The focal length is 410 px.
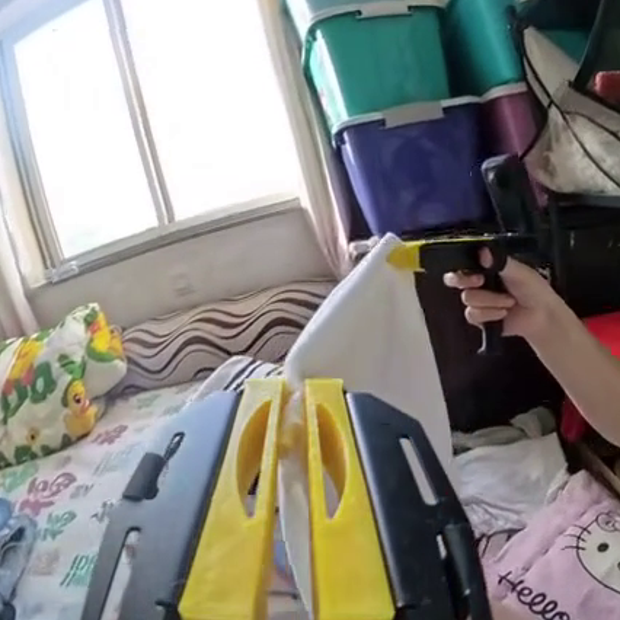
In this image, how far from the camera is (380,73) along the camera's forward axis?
3.216 ft

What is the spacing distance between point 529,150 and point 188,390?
1262 mm

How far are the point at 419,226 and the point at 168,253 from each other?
1124 millimetres

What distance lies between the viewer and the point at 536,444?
0.977 m

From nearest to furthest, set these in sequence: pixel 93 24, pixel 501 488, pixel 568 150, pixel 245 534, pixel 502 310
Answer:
pixel 245 534
pixel 502 310
pixel 568 150
pixel 501 488
pixel 93 24

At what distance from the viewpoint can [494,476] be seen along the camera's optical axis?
939 mm

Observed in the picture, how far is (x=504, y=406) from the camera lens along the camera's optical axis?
1.124 m

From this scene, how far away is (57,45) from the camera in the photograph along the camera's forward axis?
1.704 meters

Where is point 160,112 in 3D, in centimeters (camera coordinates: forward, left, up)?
(178.4, 69.8, 96.7)

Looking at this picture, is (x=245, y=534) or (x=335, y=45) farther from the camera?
(x=335, y=45)

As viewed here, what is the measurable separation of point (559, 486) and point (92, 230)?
2.248m

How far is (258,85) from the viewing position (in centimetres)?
174.3

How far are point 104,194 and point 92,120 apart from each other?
39.7 cm

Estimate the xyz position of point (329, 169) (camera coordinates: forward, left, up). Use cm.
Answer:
(134.2, -6.8, 47.3)

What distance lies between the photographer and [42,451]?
3.623 feet

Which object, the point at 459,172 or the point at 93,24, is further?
the point at 93,24

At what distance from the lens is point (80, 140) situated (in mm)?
1830

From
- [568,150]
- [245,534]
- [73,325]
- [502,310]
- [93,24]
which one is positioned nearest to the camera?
[245,534]

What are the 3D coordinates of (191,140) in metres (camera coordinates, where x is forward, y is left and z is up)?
(1.824, 0.551, 0.819)

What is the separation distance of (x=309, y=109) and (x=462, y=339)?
92.0 cm

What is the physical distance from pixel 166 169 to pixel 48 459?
139.8 centimetres

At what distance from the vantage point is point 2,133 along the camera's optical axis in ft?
5.718

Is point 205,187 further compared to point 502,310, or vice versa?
point 205,187
